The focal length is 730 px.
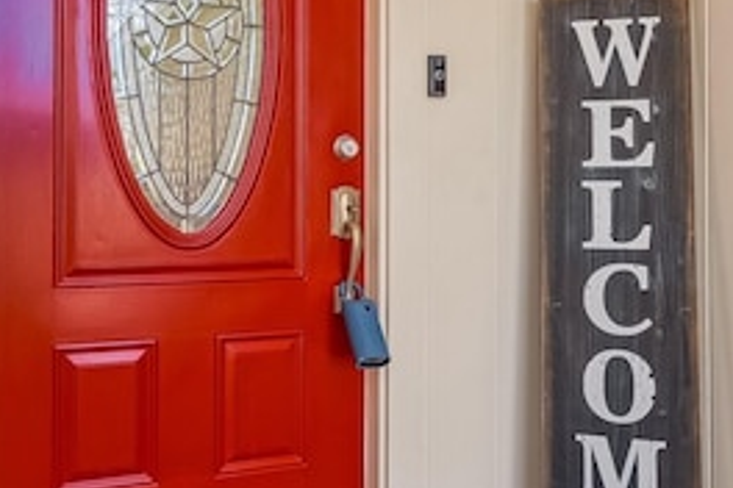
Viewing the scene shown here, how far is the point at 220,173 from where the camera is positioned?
1.58m

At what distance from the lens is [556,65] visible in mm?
1774

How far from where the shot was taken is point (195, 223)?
1.56 m

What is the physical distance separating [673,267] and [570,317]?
24 cm

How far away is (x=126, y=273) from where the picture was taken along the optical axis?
1.50 meters

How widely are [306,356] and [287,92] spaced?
605 millimetres

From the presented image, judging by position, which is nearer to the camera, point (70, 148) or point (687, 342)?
point (70, 148)

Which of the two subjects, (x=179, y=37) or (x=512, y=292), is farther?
(x=512, y=292)

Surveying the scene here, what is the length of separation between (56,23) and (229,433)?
957 millimetres

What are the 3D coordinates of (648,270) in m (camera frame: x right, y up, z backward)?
(0.60, -0.04, -1.77)

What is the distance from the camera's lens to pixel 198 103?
154cm

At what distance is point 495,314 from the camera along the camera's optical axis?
73.9 inches

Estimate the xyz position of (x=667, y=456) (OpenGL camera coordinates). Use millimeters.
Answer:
(632, -448, -1794)

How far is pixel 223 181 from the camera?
1.58 m

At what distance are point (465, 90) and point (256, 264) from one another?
0.65 m

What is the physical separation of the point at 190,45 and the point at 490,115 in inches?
29.3

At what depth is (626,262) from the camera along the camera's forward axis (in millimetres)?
1778

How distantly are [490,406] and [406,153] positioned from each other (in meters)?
0.65

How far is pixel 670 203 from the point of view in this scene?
177 centimetres

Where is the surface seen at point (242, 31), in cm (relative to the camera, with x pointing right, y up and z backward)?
(-28, 47, -156)

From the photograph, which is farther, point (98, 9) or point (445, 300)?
point (445, 300)
